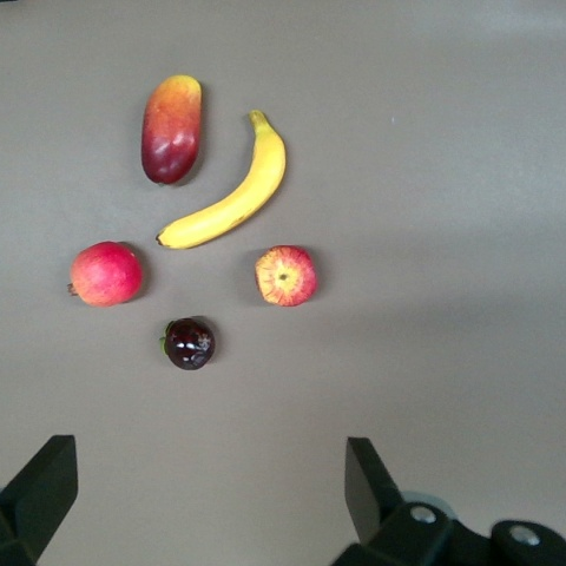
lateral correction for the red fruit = left 137mm
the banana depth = 515mm
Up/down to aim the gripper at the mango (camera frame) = up
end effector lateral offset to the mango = left 64mm
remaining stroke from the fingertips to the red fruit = 350mm
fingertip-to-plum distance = 364mm
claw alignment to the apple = right 60mm, up 44mm
